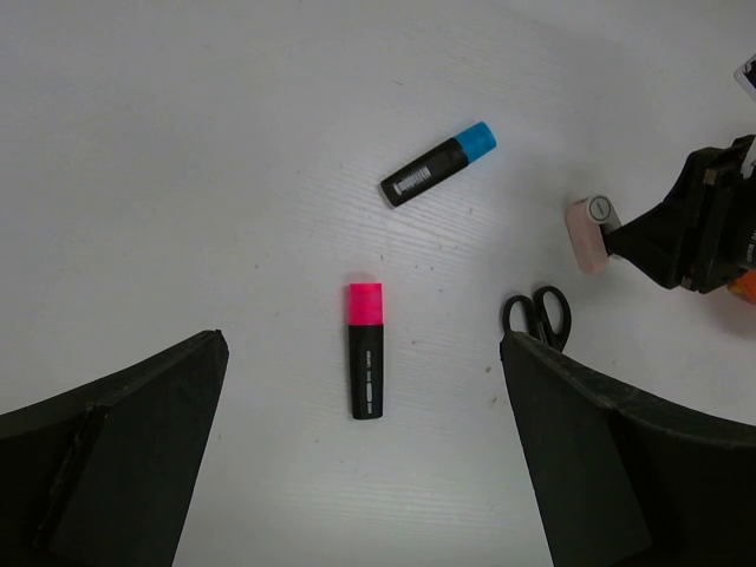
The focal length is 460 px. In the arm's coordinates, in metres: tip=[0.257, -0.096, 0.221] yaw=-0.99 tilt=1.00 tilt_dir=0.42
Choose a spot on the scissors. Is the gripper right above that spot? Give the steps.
Scissors: pixel (539, 325)
Going straight down, the gripper lands at: (304, 336)
Error right in the picture ≈ 0.200 m
Error up in the picture ≈ 0.008 m
Picture right, in the arm's axes = (cos(yaw), sin(yaw)) = (cos(-0.99), sin(-0.99)) = (0.549, -0.836)
Picture up, in the arm's axes = (-sin(yaw), cos(yaw)) = (0.836, 0.549)
Move = error right × picture right + error up × picture up = 0.200 × (0.549, -0.836) + 0.008 × (0.836, 0.549) = (0.116, -0.163) m
Target = tip + move = (0.257, -0.096) + (0.116, -0.163) = (0.373, -0.259) m
Length of the move = √(0.116² + (-0.163)²) = 0.200 m
Lined up (within 0.02 m)? 0.200 ≥ 0.02, so no
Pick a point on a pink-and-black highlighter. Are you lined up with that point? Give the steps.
Pink-and-black highlighter: pixel (366, 295)
Going straight down, the gripper lands at: (304, 336)
Error right in the picture ≈ 0.045 m
Error up in the picture ≈ 0.030 m
Picture right, in the arm's axes = (cos(yaw), sin(yaw)) = (cos(-0.99), sin(-0.99)) = (0.549, -0.836)
Picture up, in the arm's axes = (-sin(yaw), cos(yaw)) = (0.836, 0.549)
Move = error right × picture right + error up × picture up = 0.045 × (0.549, -0.836) + 0.030 × (0.836, 0.549) = (0.050, -0.021) m
Target = tip + move = (0.257, -0.096) + (0.050, -0.021) = (0.307, -0.117) m
Length of the move = √(0.050² + (-0.021)²) = 0.054 m
Lined up (within 0.02 m)? 0.054 ≥ 0.02, so no
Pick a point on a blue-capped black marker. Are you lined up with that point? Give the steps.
Blue-capped black marker: pixel (461, 150)
Going straight down, the gripper lands at: (304, 336)
Error right in the picture ≈ 0.123 m
Error up in the picture ≈ 0.150 m
Picture right, in the arm's axes = (cos(yaw), sin(yaw)) = (cos(-0.99), sin(-0.99)) = (0.549, -0.836)
Picture up, in the arm's axes = (-sin(yaw), cos(yaw)) = (0.836, 0.549)
Move = error right × picture right + error up × picture up = 0.123 × (0.549, -0.836) + 0.150 × (0.836, 0.549) = (0.193, -0.020) m
Target = tip + move = (0.257, -0.096) + (0.193, -0.020) = (0.450, -0.116) m
Length of the move = √(0.193² + (-0.020)²) = 0.194 m
Lined up (within 0.02 m)? 0.194 ≥ 0.02, so no
